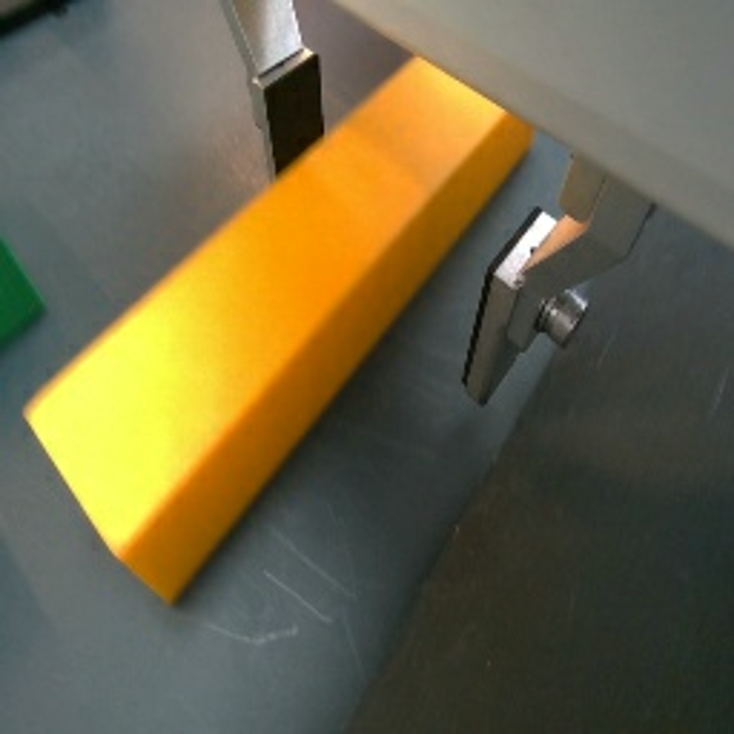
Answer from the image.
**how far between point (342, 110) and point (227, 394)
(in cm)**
Approx. 14.2 centimetres

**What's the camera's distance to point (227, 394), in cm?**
Approx. 10.5 centimetres

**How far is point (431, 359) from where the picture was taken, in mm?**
Approx. 156 millimetres

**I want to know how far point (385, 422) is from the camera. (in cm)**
Approx. 14.5 centimetres

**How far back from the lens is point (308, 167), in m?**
Approx. 0.138 metres

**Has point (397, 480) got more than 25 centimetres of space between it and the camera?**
No

